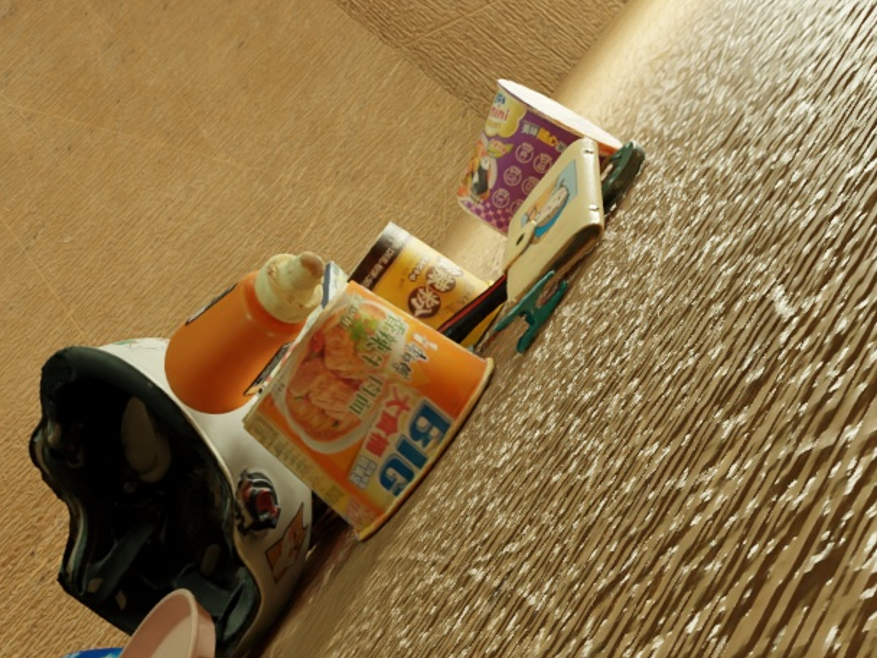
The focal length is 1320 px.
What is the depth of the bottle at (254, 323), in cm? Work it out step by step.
Endpoints: (178, 399), (320, 258)
Real size ≈ 12.7 cm
Size in the image = √((320 − 178)² + (399 − 258)²) = 200 px
Distance from the camera = focal length × real size ÷ size in the image = 1320 × 12.7 ÷ 200 = 83.8 cm
